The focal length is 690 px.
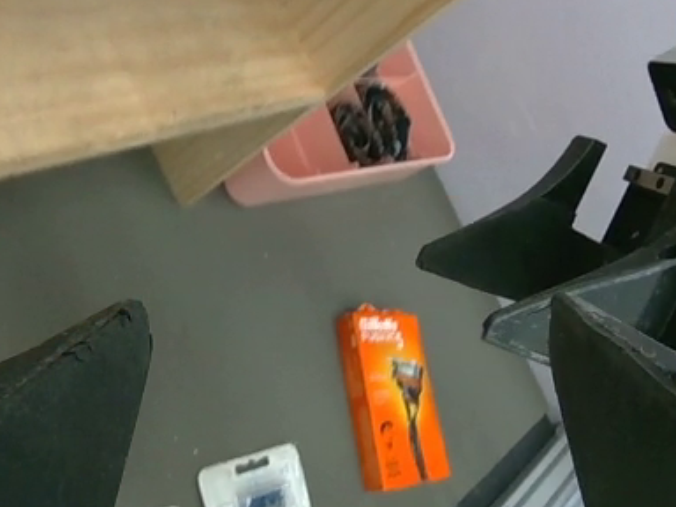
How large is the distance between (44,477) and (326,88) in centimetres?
42.9

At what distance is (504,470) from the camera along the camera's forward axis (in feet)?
2.736

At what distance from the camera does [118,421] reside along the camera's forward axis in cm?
13.1

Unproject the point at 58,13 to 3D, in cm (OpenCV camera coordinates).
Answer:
(-15.4, -13.2, 37.2)

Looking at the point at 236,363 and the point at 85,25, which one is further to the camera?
the point at 236,363

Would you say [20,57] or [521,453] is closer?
[20,57]

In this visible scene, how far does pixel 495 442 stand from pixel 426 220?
287 mm

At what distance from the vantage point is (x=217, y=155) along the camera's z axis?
59.6 centimetres

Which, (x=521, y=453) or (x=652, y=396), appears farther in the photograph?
(x=521, y=453)

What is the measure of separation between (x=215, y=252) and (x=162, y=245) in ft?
0.182

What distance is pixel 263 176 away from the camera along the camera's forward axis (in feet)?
2.100

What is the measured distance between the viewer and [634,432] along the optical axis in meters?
0.104

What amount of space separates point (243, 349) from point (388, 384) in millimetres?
163

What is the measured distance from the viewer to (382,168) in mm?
734

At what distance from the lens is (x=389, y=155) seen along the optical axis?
0.775 metres

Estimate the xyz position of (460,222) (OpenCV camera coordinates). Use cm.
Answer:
(17.5, -4.5, 98.6)

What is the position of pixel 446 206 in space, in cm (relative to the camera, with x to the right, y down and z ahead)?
(14.7, -6.4, 93.4)

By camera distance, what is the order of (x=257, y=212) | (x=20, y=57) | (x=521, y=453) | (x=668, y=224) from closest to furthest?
(x=668, y=224)
(x=20, y=57)
(x=257, y=212)
(x=521, y=453)

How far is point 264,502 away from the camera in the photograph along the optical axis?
59.3cm

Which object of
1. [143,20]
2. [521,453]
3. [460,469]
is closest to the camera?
[143,20]

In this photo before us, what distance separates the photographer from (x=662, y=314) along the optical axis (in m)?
0.286

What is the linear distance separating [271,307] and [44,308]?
0.219m

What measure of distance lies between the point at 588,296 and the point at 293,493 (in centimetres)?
41.5
